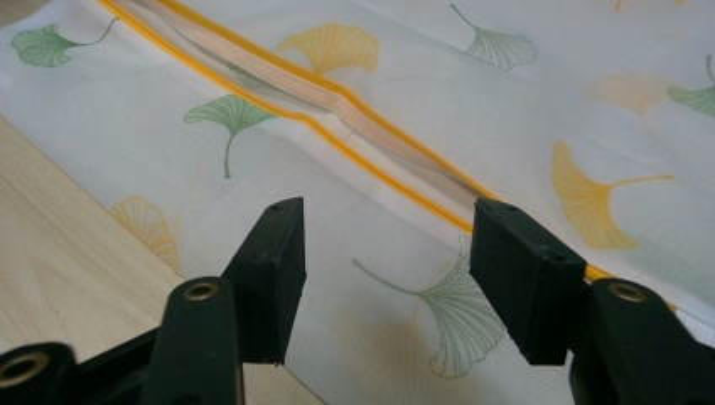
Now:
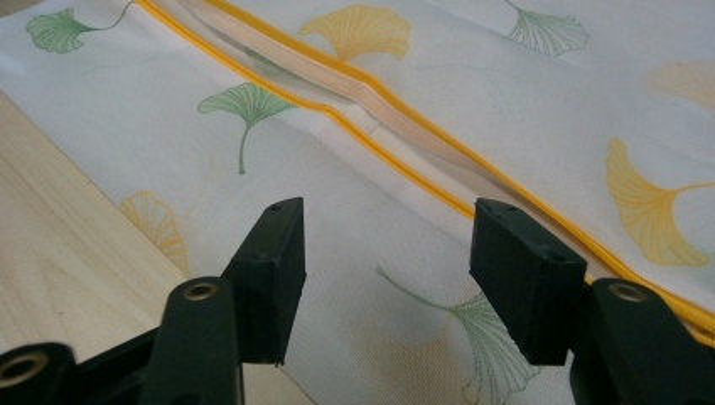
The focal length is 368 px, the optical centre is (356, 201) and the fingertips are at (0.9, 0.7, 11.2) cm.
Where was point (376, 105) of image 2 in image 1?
[350, 114]
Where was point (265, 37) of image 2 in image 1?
[246, 53]
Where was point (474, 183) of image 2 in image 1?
[438, 181]
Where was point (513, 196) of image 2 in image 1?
[472, 192]
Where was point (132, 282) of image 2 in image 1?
[125, 280]
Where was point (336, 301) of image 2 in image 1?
[318, 291]
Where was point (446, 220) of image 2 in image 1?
[414, 216]
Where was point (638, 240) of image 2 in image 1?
[578, 228]
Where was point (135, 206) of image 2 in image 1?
[127, 210]
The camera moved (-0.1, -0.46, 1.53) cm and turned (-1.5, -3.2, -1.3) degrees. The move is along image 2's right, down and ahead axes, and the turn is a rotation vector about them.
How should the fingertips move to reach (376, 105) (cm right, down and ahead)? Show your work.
Match in image 1: (350, 114)
Lens distortion: small
Without the rotation = (350, 114) rotated by (1.5, 3.2, 1.3) degrees = (373, 104)
Shift in x = 373 − 376 = -3 px, too small to triangulate
Depth by eye ≈ 16.7 cm
Right of the camera = (x − centre x) × depth / focal length = (376 − 356) × 16.7 / 368 = 0.9 cm
Down from the camera = (y − centre y) × depth / focal length = (105 − 201) × 16.7 / 368 = -4.4 cm
From the fingertips = (right, down, depth) − fingertips = (0.9, -4.4, 16.7) − (0.9, 0.7, 11.2) = (0.0, -5.1, 5.5) cm
If I closed now, would that point be between the fingertips? no
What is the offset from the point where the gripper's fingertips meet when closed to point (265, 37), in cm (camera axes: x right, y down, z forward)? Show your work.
Match in image 1: (246, 53)
Lens distortion: small
Without the rotation = (246, 53) rotated by (1.5, 3.2, 1.3) degrees = (270, 42)
Shift in x = 270 − 265 = 5 px, too small to triangulate
Depth by eye ≈ 18.3 cm
Right of the camera = (x − centre x) × depth / focal length = (265 − 356) × 18.3 / 368 = -4.5 cm
Down from the camera = (y − centre y) × depth / focal length = (37 − 201) × 18.3 / 368 = -8.2 cm
From the fingertips = (right, down, depth) − fingertips = (-4.5, -8.2, 18.3) − (0.9, 0.7, 11.2) = (-5.4, -8.9, 7.1) cm
If I closed now, would that point be between the fingertips? no
